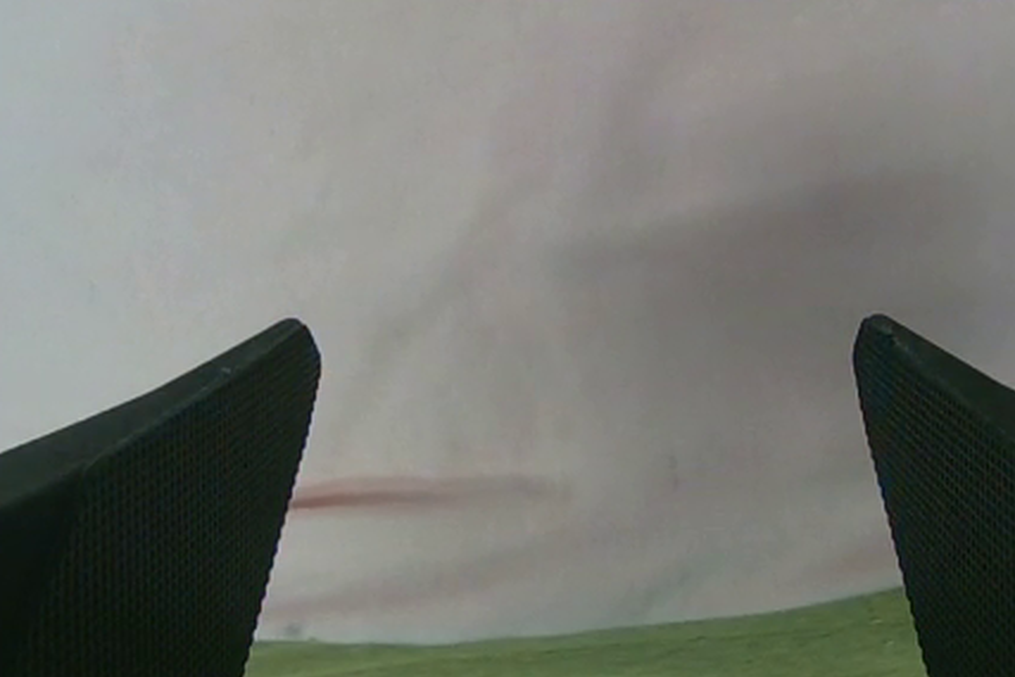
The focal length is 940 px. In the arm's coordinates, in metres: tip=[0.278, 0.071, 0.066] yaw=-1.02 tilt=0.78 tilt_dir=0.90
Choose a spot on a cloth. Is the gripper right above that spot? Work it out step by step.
Cloth: at (571, 22)
Spot straight below the gripper: (669, 273)
Offset right in the picture ≈ -0.019 m
Offset up in the picture ≈ 0.053 m
Picture right, in the arm's axes = (cos(yaw), sin(yaw)) = (cos(-1.02), sin(-1.02)) = (0.523, -0.852)
Picture up, in the arm's axes = (-sin(yaw), cos(yaw)) = (0.852, 0.523)
Move = offset right * picture right + offset up * picture up = -0.019 * (0.523, -0.852) + 0.053 * (0.852, 0.523) = (0.035, 0.044) m
Goal = tip + move = (0.278, 0.071) + (0.035, 0.044) = (0.313, 0.115) m
Length of the move = sqrt(0.035^2 + 0.044^2) = 0.056 m
Lined up (within 0.02 m)? 0.056 >= 0.02, so no
